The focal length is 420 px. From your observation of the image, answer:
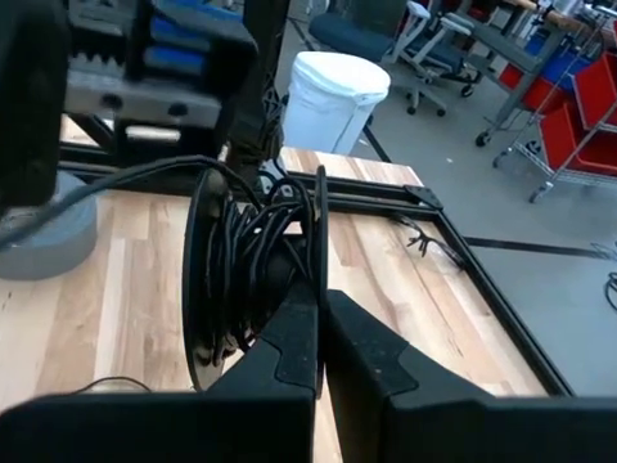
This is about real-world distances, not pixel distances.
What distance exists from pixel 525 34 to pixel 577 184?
126.2cm

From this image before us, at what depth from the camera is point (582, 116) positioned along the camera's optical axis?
2720mm

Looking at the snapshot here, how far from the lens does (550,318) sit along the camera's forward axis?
80.29 inches

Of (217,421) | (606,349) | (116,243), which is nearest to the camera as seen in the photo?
(217,421)

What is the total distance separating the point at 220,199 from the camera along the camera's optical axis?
125 mm

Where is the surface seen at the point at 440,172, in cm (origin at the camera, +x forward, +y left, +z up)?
(283.0, -87.0, 38.9)

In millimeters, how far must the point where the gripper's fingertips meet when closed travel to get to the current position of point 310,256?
13

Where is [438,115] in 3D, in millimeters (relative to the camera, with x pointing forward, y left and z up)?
(3673, -1120, 1006)

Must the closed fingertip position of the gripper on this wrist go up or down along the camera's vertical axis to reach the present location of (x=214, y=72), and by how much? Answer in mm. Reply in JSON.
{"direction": "up", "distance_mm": 70}

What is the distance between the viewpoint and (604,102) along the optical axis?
2.612 m

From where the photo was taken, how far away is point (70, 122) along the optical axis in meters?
0.628

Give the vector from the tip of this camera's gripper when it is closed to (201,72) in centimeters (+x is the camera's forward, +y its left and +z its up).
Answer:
(2.0, 3.7, 6.9)

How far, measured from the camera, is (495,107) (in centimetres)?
407.8

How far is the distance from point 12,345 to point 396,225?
567 millimetres

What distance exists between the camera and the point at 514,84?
3.334m

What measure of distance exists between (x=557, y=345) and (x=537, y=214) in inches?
46.84

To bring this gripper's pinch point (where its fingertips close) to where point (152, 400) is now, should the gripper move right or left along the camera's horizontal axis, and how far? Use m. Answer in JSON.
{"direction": "left", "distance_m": 0.016}

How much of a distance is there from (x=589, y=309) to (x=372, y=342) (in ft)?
8.470

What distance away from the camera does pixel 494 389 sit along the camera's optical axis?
522 mm

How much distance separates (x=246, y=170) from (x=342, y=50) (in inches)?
86.53

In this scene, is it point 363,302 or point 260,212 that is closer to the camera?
point 260,212

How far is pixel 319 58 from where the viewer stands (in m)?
1.789

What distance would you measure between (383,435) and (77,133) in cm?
68.8

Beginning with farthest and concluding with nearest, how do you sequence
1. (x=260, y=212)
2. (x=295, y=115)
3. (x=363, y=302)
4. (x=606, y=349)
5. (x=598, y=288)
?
1. (x=598, y=288)
2. (x=606, y=349)
3. (x=295, y=115)
4. (x=363, y=302)
5. (x=260, y=212)

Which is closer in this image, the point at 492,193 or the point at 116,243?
the point at 116,243

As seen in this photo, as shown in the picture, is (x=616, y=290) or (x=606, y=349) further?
(x=616, y=290)

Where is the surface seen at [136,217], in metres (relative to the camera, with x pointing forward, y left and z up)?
(0.534, 0.227, 0.018)
